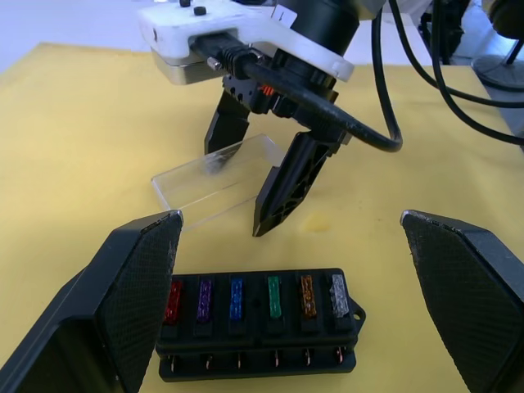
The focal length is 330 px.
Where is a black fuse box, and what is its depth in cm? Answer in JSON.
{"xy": [259, 323], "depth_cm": 15.4}
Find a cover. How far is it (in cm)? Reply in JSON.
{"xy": [216, 179], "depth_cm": 25.1}
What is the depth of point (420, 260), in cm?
9.3
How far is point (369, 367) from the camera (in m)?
0.17
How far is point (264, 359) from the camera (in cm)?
16.0
